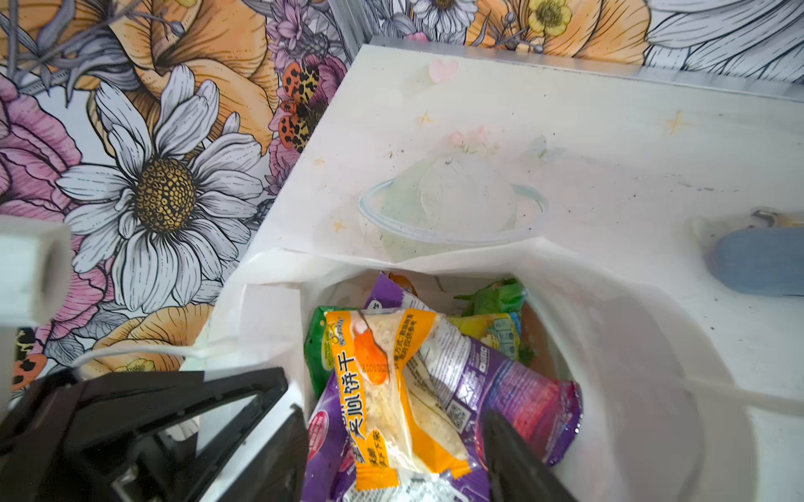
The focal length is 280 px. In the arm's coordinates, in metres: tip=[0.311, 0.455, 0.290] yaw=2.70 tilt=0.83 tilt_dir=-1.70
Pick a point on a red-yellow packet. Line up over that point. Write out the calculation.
Red-yellow packet: pixel (403, 434)
Where the gripper would land: (426, 403)
Offset right in the picture ≈ -0.011 m
Offset up in the picture ≈ -0.014 m
Picture right, in the arm's axes = (cos(yaw), sin(yaw)) = (cos(2.70), sin(2.70)) = (-0.904, 0.427)
Picture up, in the arm's axes = (-sin(yaw), cos(yaw)) = (-0.427, -0.904)
Move = offset right × picture right + offset up × picture up = -0.011 × (-0.904, 0.427) + (-0.014) × (-0.427, -0.904) = (0.016, 0.008) m
Target = tip + move = (0.311, 0.455) + (0.016, 0.008) = (0.327, 0.463) m
Length of the move = √(0.016² + 0.008²) = 0.018 m
Lined up before moving (within 0.02 m)? 0.018 < 0.02, so yes
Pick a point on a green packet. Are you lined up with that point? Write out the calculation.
Green packet: pixel (319, 358)
Where the gripper would land: (426, 403)
Offset right in the picture ≈ -0.071 m
Offset up in the picture ≈ 0.022 m
Picture right, in the arm's axes = (cos(yaw), sin(yaw)) = (cos(2.70), sin(2.70)) = (-0.904, 0.427)
Picture up, in the arm's axes = (-sin(yaw), cos(yaw)) = (-0.427, -0.904)
Move = offset right × picture right + offset up × picture up = -0.071 × (-0.904, 0.427) + 0.022 × (-0.427, -0.904) = (0.055, -0.050) m
Target = tip + move = (0.311, 0.455) + (0.055, -0.050) = (0.366, 0.405) m
Length of the move = √(0.055² + (-0.050)²) = 0.074 m
Lined up (within 0.02 m)? 0.074 ≥ 0.02, so no
